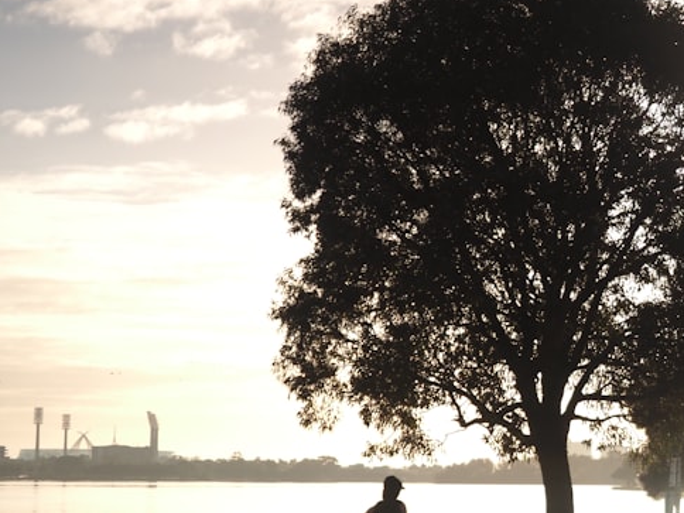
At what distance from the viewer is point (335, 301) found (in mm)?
25814

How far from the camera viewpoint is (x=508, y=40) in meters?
25.5

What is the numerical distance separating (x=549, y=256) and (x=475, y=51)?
397 cm

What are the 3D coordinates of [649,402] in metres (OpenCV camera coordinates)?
(5.89, 2.80, 26.51)

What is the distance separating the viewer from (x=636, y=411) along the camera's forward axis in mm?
27144

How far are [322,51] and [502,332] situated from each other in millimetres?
6430

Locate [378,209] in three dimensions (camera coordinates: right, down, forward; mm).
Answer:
(659, -846, 25474)

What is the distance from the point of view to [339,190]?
84.9ft

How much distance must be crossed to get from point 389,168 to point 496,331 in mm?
3603

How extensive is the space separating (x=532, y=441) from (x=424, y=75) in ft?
24.4

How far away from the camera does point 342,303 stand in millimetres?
25723

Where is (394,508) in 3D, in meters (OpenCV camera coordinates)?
(0.78, 3.71, 20.66)

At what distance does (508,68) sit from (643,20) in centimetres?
287

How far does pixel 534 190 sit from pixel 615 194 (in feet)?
5.10

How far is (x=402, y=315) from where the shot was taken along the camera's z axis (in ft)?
84.2

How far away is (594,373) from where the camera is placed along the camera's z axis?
87.3 feet

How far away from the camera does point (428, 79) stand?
2541cm

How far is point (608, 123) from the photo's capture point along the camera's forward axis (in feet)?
83.5
